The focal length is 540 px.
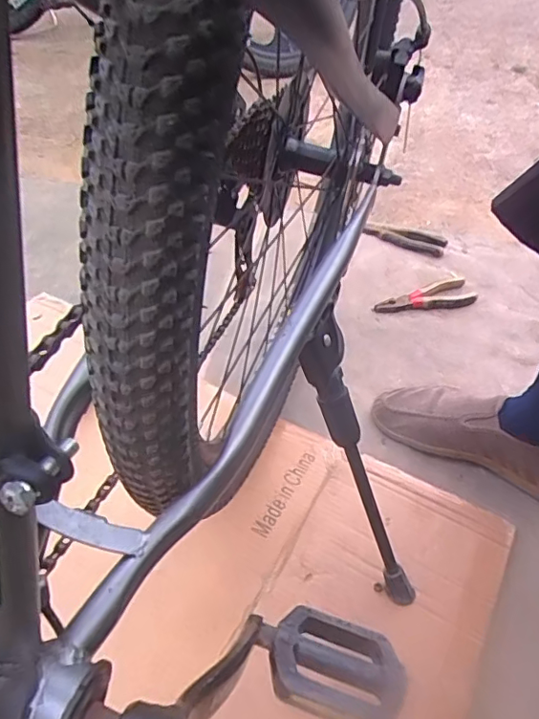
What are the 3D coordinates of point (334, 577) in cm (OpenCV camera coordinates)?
(6.6, 21.9, 54.2)

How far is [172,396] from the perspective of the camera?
0.25m

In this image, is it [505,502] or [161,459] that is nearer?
[161,459]

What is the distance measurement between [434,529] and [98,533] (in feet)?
1.39

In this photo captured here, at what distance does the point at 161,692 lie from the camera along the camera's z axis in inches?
18.07

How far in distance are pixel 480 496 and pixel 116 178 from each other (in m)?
0.59

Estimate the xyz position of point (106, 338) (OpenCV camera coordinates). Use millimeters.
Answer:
(-68, -9, 224)

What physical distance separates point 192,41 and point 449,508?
1.789ft

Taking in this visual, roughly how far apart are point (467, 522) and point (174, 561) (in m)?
0.31

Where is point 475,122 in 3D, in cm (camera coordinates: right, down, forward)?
(50.7, -58.2, 133.0)

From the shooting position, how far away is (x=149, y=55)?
0.17 meters

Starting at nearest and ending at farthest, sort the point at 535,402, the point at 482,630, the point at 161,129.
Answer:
the point at 161,129
the point at 482,630
the point at 535,402

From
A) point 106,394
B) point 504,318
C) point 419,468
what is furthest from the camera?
point 504,318

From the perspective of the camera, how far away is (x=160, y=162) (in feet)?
0.61

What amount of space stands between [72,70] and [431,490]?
1424 mm

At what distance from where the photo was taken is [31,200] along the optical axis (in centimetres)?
100.5

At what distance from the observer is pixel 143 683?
1.515ft

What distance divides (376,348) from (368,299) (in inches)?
4.22

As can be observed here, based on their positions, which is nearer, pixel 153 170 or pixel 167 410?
pixel 153 170

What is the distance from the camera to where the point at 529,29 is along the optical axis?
1.82m

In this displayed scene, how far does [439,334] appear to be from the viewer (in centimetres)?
81.0

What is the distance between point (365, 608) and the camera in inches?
20.66

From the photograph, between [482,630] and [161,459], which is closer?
[161,459]
